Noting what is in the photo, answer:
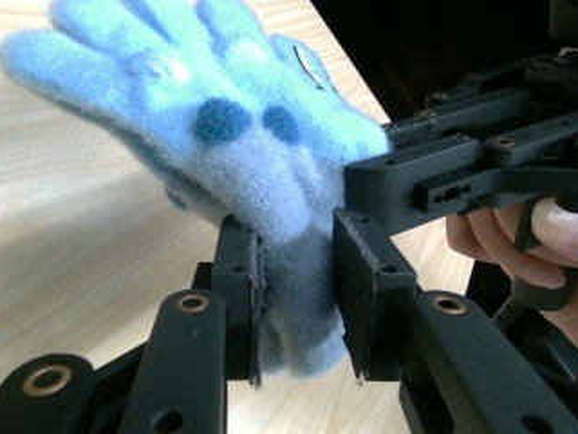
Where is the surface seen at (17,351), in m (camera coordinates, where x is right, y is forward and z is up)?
(-0.101, 0.138, -0.050)

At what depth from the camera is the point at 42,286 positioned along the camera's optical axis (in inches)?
5.99

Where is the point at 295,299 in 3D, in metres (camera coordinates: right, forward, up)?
(0.001, 0.096, -0.020)

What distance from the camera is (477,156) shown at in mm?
119

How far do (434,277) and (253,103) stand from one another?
334 millimetres

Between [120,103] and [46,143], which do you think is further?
[46,143]

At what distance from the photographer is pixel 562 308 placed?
202 millimetres

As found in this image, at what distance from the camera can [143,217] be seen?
0.647 ft

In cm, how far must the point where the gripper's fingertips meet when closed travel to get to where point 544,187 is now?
7.8

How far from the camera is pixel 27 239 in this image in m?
0.15

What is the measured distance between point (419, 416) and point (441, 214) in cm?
5.7

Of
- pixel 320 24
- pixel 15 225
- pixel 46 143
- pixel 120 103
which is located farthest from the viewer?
pixel 320 24

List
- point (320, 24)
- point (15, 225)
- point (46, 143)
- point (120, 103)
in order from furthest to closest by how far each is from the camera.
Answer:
point (320, 24) > point (46, 143) > point (15, 225) > point (120, 103)

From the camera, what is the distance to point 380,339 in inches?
2.98

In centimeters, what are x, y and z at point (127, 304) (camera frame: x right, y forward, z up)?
(-7.4, 17.3, -4.0)

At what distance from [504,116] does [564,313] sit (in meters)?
0.11

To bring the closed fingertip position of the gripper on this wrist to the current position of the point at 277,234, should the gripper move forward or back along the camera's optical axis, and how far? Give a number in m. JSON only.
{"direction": "back", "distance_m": 0.018}

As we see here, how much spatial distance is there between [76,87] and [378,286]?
78 millimetres

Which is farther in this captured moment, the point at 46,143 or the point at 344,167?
the point at 46,143

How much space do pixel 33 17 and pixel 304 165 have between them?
0.637ft

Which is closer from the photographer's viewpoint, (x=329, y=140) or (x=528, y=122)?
(x=329, y=140)

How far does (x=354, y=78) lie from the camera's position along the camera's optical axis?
470mm

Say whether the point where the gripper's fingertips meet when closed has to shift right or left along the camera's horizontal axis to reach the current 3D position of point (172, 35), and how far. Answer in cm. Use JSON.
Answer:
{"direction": "left", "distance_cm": 3.2}

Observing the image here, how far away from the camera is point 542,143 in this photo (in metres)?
0.13

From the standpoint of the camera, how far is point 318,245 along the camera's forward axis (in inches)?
3.96

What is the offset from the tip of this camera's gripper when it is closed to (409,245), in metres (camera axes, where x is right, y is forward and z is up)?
(0.112, 0.267, -0.019)

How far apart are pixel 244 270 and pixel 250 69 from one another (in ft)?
0.20
